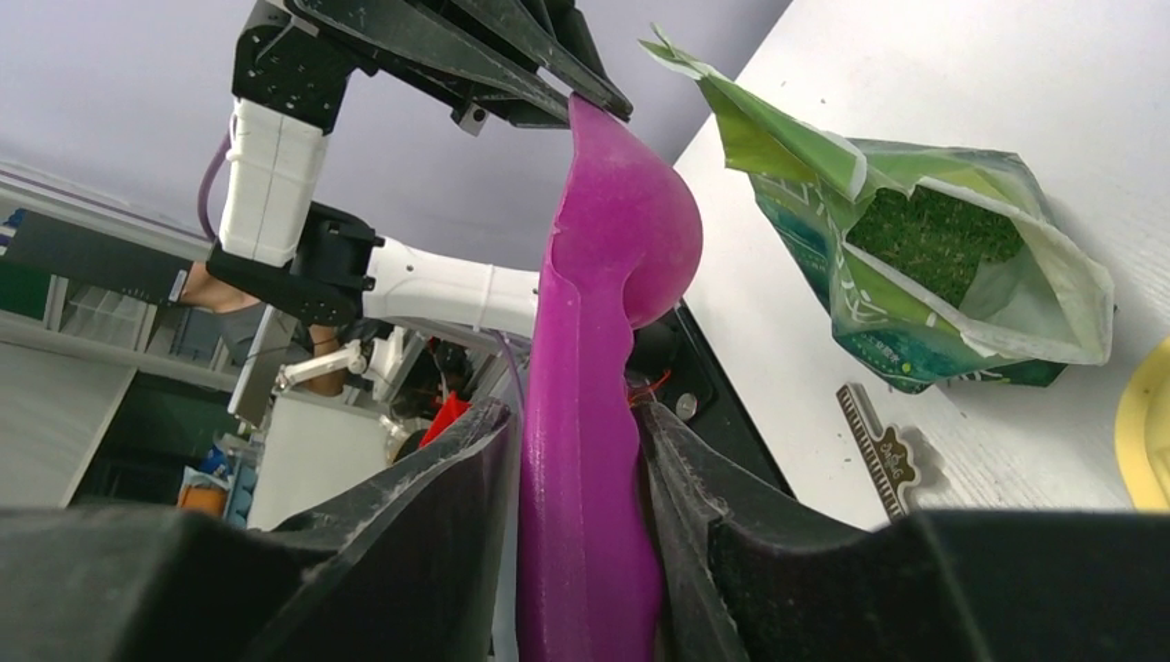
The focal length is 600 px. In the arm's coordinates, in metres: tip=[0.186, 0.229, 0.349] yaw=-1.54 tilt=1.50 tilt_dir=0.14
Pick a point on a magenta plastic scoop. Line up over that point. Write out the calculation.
Magenta plastic scoop: at (622, 251)
Going straight down, the gripper lands at: (1110, 562)
Gap right in the image ≈ 0.019 m (as if seen from straight overhead; perspective puts the point's pixel left of the landing spot)
Gap up in the image ≈ 0.037 m
Image right, in the arm's axes = (cos(yaw), sin(yaw)) = (cos(-1.54), sin(-1.54)) = (0.031, -1.000)
Image up, in the arm's axes = (-sin(yaw), cos(yaw)) = (1.000, 0.031)
Move = gap right × image right + gap up × image up = 0.019 × (0.031, -1.000) + 0.037 × (1.000, 0.031) = (0.038, -0.018) m
New position = tip + move = (0.186, 0.229) + (0.038, -0.018) = (0.224, 0.211) m
Length of the move = √(0.038² + (-0.018)²) = 0.042 m
Lined up before the move (within 0.02 m)? 0.042 ≥ 0.02, so no
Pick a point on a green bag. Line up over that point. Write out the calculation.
Green bag: at (960, 219)
Going straight down, the gripper lands at: (1110, 562)
Gap right in the image ≈ 0.033 m (as if seen from straight overhead; perspective puts the point's pixel left of the landing spot)
Gap up in the image ≈ 0.162 m
Image right, in the arm's axes = (cos(yaw), sin(yaw)) = (cos(-1.54), sin(-1.54)) = (0.031, -1.000)
Image up, in the arm's axes = (-sin(yaw), cos(yaw)) = (1.000, 0.031)
Move = gap right × image right + gap up × image up = 0.033 × (0.031, -1.000) + 0.162 × (1.000, 0.031) = (0.163, -0.028) m
New position = tip + move = (0.186, 0.229) + (0.163, -0.028) = (0.349, 0.201) m
Length of the move = √(0.163² + (-0.028)²) = 0.165 m
Lined up before the move (within 0.02 m)? 0.165 ≥ 0.02, so no
